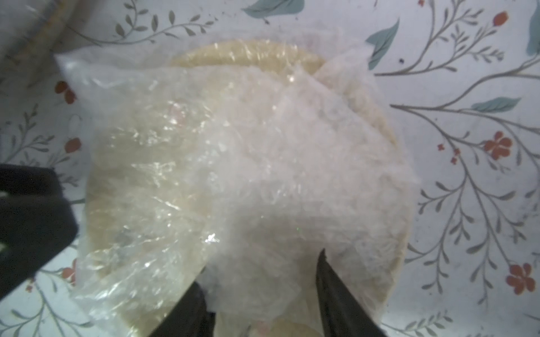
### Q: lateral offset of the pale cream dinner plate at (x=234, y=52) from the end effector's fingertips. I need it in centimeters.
1.8 centimeters left.

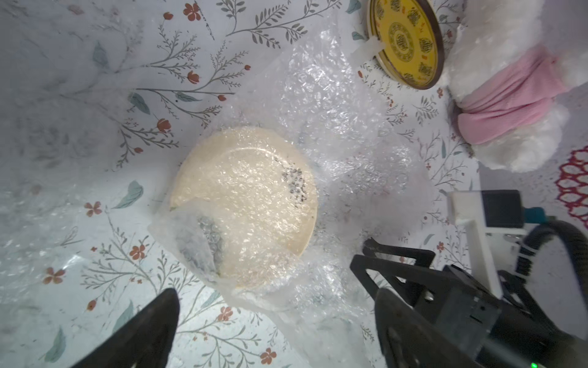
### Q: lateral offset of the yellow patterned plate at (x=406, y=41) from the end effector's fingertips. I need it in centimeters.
19.4 centimeters right.

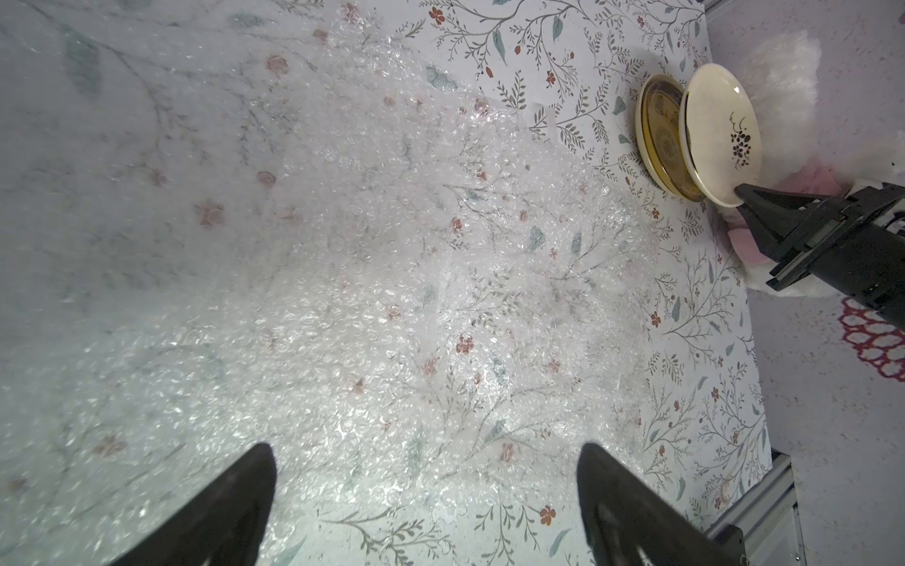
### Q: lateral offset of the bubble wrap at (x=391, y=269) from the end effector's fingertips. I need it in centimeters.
2.8 centimeters left.

